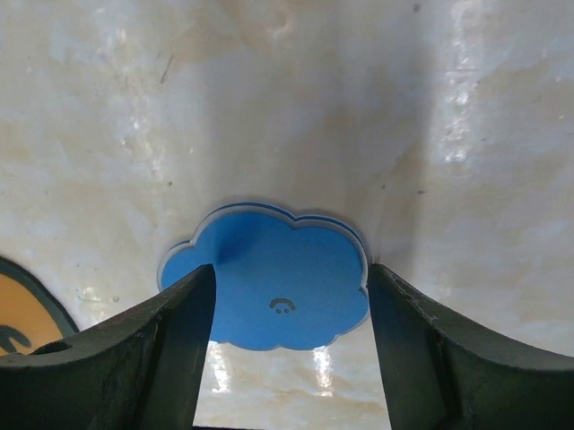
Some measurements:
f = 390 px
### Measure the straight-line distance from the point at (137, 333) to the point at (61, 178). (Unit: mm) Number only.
96

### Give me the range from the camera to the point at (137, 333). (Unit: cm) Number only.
8.2

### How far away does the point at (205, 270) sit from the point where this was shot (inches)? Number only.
5.3

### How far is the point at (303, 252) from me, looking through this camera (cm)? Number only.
14.8

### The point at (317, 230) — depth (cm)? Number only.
14.2

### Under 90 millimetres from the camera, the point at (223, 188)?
No

